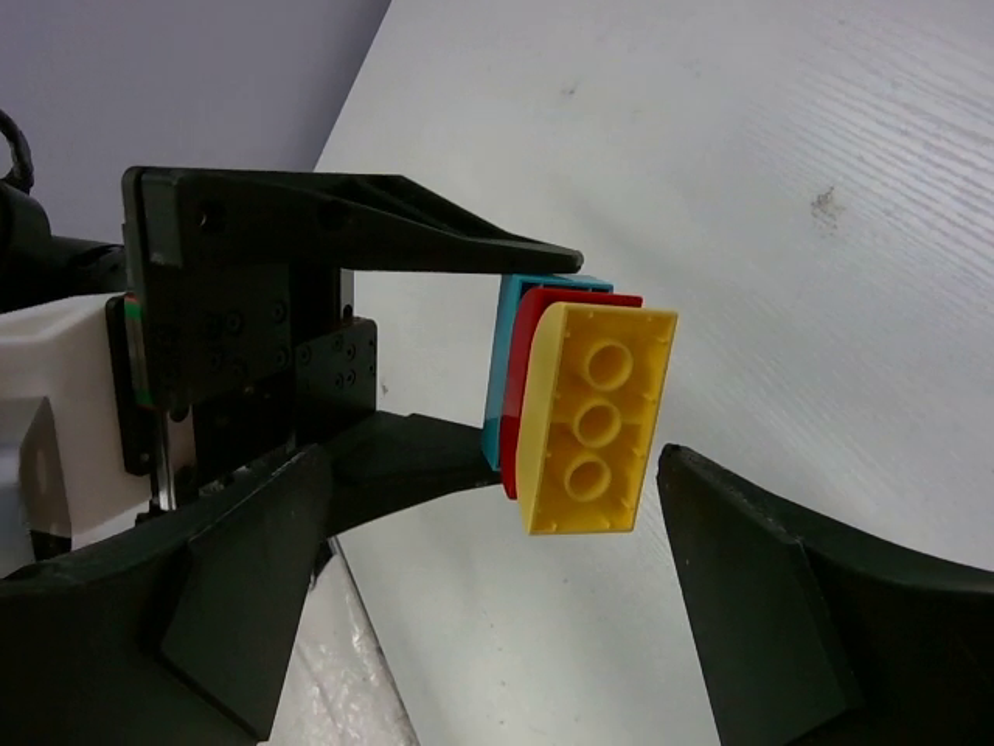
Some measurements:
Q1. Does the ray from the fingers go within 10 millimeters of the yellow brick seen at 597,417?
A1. Nope.

